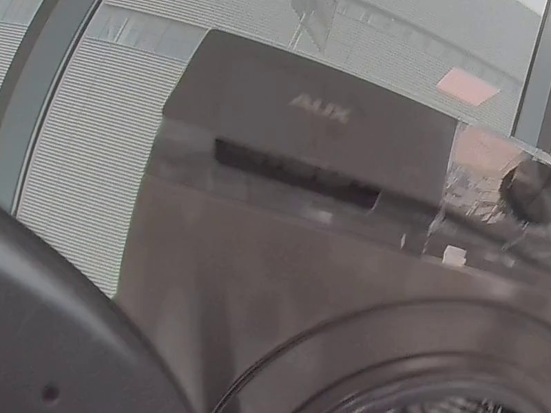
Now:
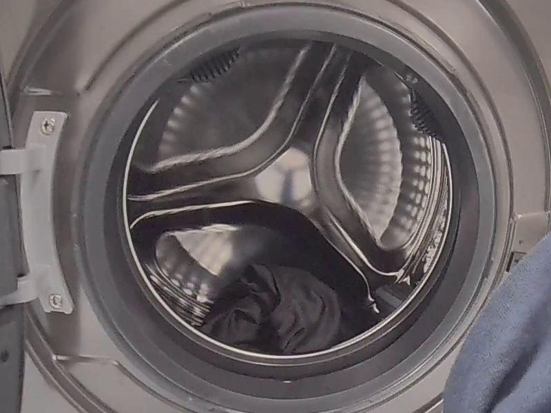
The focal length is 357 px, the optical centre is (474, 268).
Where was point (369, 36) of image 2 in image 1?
[483, 394]
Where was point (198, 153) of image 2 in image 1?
hidden
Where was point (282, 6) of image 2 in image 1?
[422, 381]
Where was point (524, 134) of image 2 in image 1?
out of view
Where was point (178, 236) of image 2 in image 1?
out of view
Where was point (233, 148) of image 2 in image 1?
hidden
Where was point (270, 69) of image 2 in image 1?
hidden
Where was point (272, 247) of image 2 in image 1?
out of view
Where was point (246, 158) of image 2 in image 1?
hidden
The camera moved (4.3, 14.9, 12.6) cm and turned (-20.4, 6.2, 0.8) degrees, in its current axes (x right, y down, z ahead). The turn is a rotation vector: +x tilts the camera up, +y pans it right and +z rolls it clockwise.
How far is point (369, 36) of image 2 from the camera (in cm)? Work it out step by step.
Same point in image 1: (483, 394)
Lens distortion: too large to triangulate
Estimated depth ~ 20.2 cm
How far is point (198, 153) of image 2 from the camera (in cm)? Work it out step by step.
Same point in image 1: hidden, so can't triangulate
Estimated depth ~ 38.9 cm
